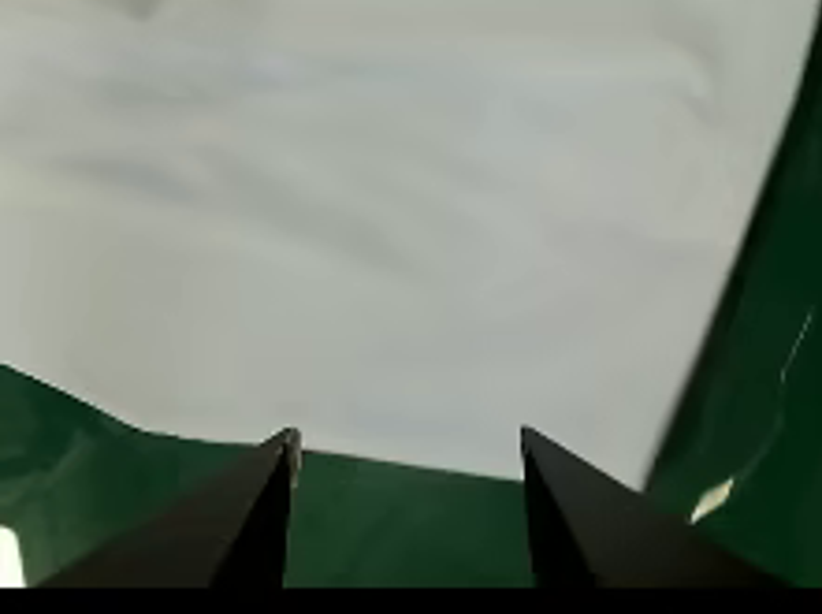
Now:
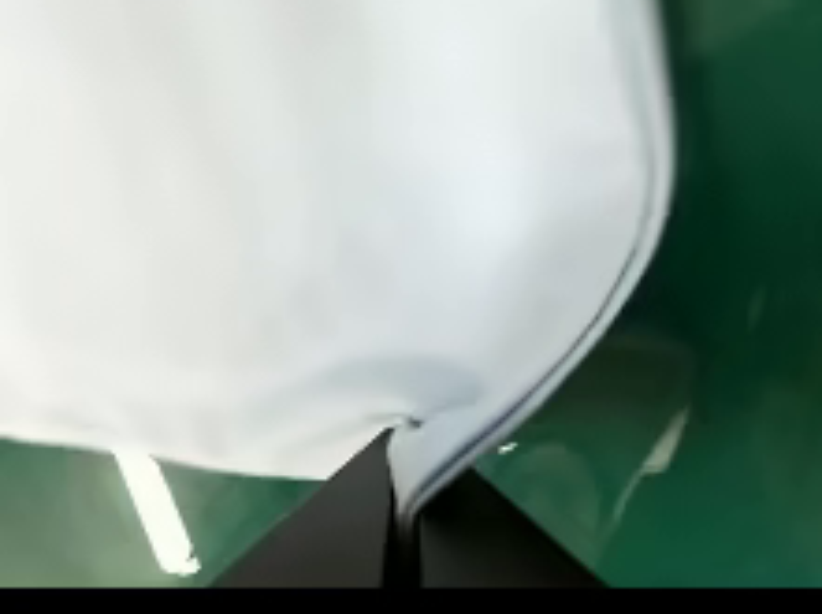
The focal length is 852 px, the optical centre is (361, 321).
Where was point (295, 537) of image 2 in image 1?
on the gripper
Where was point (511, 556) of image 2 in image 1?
on the gripper
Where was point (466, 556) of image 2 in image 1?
on the gripper
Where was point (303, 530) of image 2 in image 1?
on the gripper
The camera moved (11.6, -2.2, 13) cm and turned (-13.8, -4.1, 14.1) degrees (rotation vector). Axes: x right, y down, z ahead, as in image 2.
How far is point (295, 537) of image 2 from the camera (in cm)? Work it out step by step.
In image 1: it moves with the camera, so can't triangulate
Estimated depth ≈ 11.8 cm
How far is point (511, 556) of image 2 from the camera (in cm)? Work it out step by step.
In image 1: it moves with the camera, so can't triangulate
Estimated depth ≈ 11.1 cm
